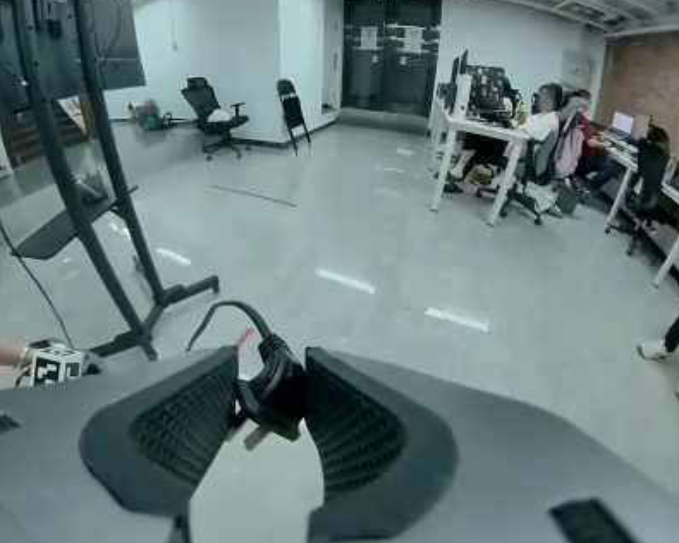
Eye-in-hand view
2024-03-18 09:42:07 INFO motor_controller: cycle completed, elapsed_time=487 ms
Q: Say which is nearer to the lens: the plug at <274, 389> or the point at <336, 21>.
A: plug at <274, 389>
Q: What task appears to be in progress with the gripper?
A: The gripper appears to be holding and moving a black power plug attached to a cable.
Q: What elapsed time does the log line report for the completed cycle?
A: The log line reports an elapsed time of 487 ms.
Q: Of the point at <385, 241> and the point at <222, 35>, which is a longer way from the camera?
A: point at <222, 35>
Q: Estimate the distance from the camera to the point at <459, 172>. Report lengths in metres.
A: 2.31
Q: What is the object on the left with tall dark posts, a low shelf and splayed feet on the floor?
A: It is a mobile stand holding a screen.
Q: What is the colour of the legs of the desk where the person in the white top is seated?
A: White
